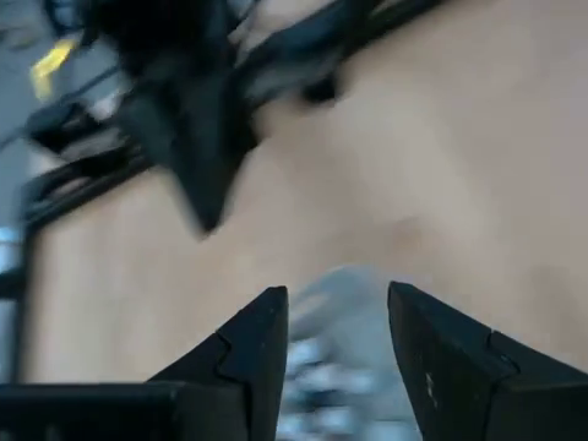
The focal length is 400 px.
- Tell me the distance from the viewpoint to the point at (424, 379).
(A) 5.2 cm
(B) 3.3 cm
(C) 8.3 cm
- C
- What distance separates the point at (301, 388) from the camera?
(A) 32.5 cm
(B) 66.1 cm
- A
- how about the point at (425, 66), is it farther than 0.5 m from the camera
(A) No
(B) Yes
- A
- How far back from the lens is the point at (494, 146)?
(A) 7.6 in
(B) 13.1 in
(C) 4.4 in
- B
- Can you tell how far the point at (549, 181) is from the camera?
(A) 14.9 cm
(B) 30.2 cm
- B
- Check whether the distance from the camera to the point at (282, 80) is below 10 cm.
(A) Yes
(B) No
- B
